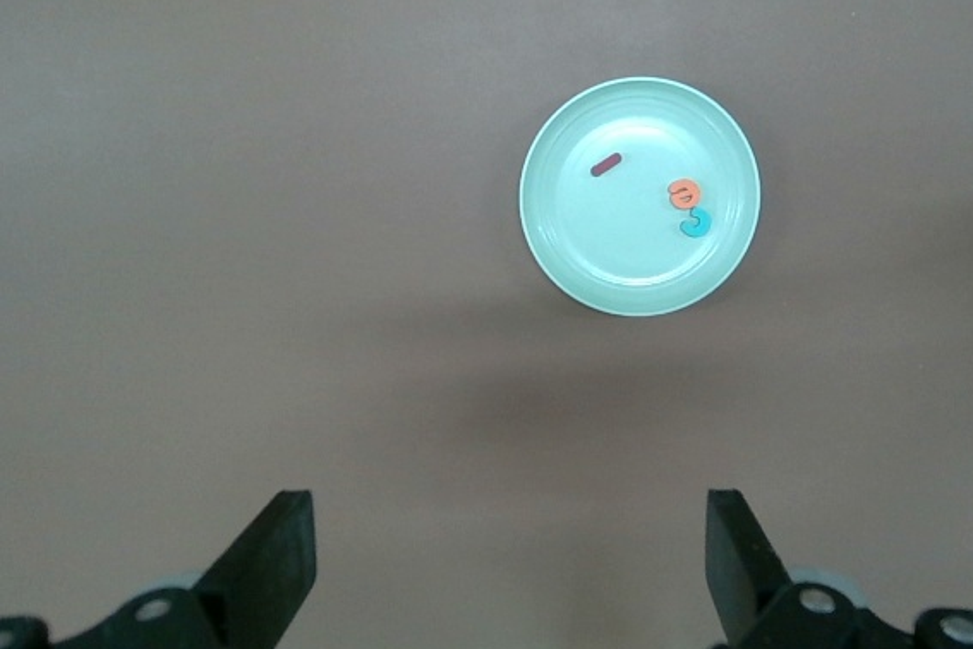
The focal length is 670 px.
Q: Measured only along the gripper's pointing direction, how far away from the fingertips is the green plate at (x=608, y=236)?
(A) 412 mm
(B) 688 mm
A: (A)
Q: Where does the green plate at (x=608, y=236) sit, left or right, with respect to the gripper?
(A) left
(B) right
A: (B)
